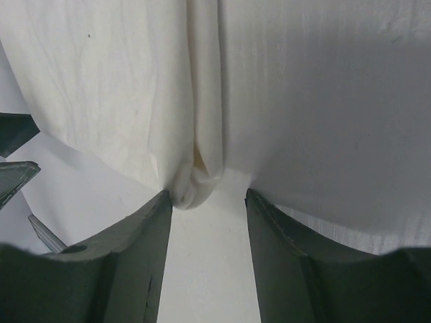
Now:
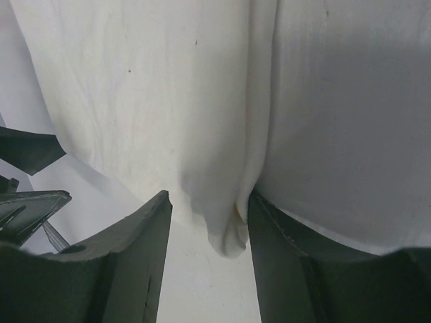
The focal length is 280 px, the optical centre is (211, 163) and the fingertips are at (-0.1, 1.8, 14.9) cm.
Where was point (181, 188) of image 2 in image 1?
[147, 148]
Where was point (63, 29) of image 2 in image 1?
[26, 2]
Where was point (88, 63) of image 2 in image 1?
[53, 35]
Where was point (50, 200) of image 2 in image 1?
[18, 171]
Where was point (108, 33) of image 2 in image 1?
[67, 0]
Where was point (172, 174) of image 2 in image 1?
[138, 136]
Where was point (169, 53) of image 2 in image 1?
[123, 11]
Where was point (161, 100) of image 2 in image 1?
[121, 61]
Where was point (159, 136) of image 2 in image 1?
[122, 98]
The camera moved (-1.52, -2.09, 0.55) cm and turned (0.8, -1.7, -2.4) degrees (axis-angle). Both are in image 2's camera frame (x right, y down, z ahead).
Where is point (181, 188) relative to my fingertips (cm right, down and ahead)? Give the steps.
Match in image 1: (147, 148)
Lens distortion: small
Corrected for the turn = (147, 148) rotated by (-0.8, 1.7, 2.4) degrees = (156, 150)
Disparity in y = 150 − 188 = -38 px
Pixels from centre = 150 − 163 = -13 px
Depth = (focal length × move down − pixels from centre × move ahead) ÷ disparity = (280 × (-2.09) − (-13) × 0.55) ÷ (-38) = (-585.2 − (-7.15)) ÷ (-38) = -578.05 ÷ (-38) = 15.2 cm
Right of the camera = (x − centre x) × depth ÷ focal length = (181 − 211) × 15.2 ÷ 280 = -1.6 cm
Down from the camera = (y − centre y) × depth ÷ focal length = (188 − 163) × 15.2 ÷ 280 = 1.4 cm
From the fingertips = (right, down, depth) − fingertips = (-1.6, 1.4, 15.2) − (-0.1, 1.8, 14.9) = (-1.5, -0.4, 0.3) cm
Between the fingers? yes
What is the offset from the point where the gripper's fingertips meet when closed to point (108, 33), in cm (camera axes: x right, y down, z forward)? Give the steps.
Match in image 1: (67, 0)
Lens distortion: small
Corrected for the turn = (67, 0) rotated by (-0.8, 1.7, 2.4) degrees = (85, 2)
Disparity in y = 2 − 33 = -31 px
Pixels from centre = 2 − 163 = -161 px
Depth = (focal length × move down − pixels from centre × move ahead) ÷ disparity = (280 × (-2.09) − (-161) × 0.55) ÷ (-31) = (-585.2 − (-88.55)) ÷ (-31) = -496.65 ÷ (-31) = 16.0 cm
Right of the camera = (x − centre x) × depth ÷ focal length = (108 − 211) × 16.0 ÷ 280 = -5.9 cm
Down from the camera = (y − centre y) × depth ÷ focal length = (33 − 163) × 16.0 ÷ 280 = -7.4 cm
From the fingertips = (right, down, depth) − fingertips = (-5.9, -7.4, 16.0) − (-0.1, 1.8, 14.9) = (-5.8, -9.2, 1.1) cm
Between the fingers? no
